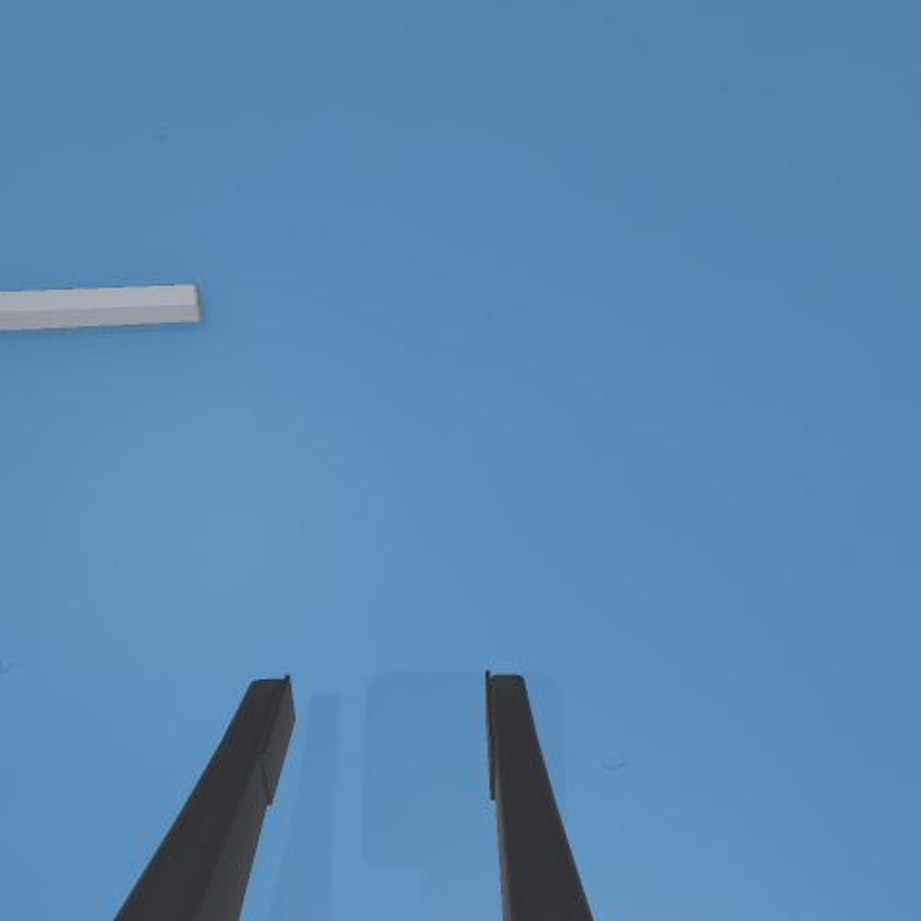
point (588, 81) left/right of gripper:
Right.
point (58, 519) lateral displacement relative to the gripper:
Left 6.8 centimetres.
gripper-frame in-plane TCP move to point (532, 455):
Right 2.7 centimetres and up 0.8 centimetres.
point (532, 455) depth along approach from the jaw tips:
6.8 centimetres.
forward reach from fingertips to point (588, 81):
12.9 centimetres.
